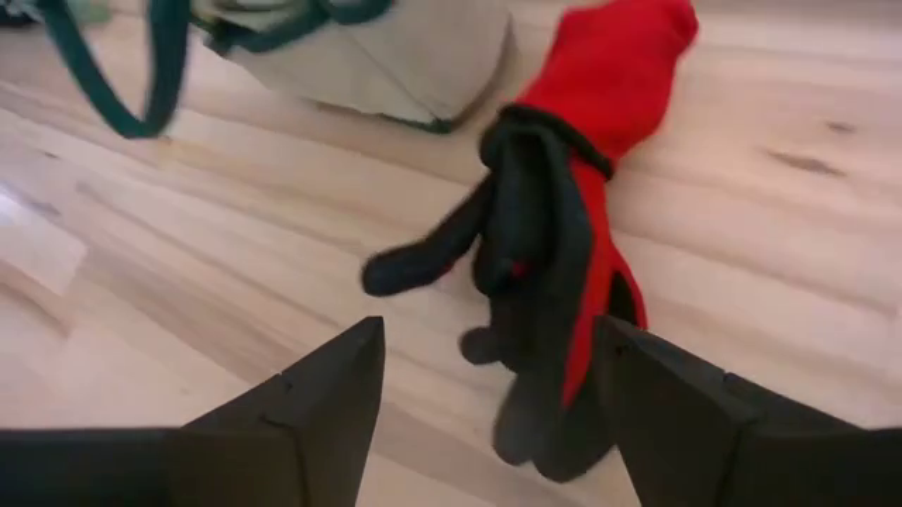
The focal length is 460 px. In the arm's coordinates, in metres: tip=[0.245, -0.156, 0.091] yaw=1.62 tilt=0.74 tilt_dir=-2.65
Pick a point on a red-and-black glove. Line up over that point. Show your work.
Red-and-black glove: pixel (571, 240)
Where the gripper would land: (528, 349)
Error right in the image ≈ 0.016 m
Error up in the image ≈ 0.035 m
Image right, in the arm's axes = (cos(yaw), sin(yaw)) = (cos(1.62), sin(1.62)) = (-0.049, 0.999)
Image up, in the arm's axes = (-sin(yaw), cos(yaw)) = (-0.999, -0.049)
Move = error right · image right + error up · image up = 0.016 · (-0.049, 0.999) + 0.035 · (-0.999, -0.049) = (-0.036, 0.014) m
Target = tip + move = (0.245, -0.156) + (-0.036, 0.014) = (0.209, -0.142) m
Length of the move = √((-0.036)² + 0.014²) = 0.039 m
Lined up before moving (within 0.02 m)? 0.039 ≥ 0.02, so no
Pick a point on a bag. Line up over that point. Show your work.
Bag: pixel (382, 64)
Where the gripper would land: (528, 349)
Error right in the image ≈ -0.050 m
Error up in the image ≈ 0.112 m
Image right, in the arm's axes = (cos(yaw), sin(yaw)) = (cos(1.62), sin(1.62)) = (-0.049, 0.999)
Image up, in the arm's axes = (-sin(yaw), cos(yaw)) = (-0.999, -0.049)
Move = error right · image right + error up · image up = -0.050 · (-0.049, 0.999) + 0.112 · (-0.999, -0.049) = (-0.109, -0.055) m
Target = tip + move = (0.245, -0.156) + (-0.109, -0.055) = (0.136, -0.211) m
Length of the move = √((-0.109)² + (-0.055)²) = 0.122 m
Lined up before moving (within 0.02 m)? 0.122 ≥ 0.02, so no
